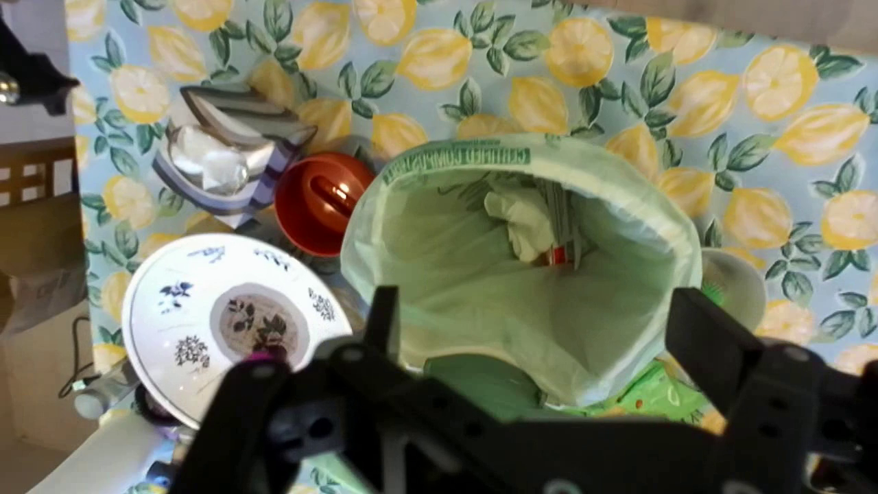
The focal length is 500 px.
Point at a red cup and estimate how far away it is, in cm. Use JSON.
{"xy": [321, 186], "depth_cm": 65.8}
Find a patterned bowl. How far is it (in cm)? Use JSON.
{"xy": [227, 300], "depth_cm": 74.9}
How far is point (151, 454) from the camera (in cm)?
83.7
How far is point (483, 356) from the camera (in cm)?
45.9
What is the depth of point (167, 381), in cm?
76.6
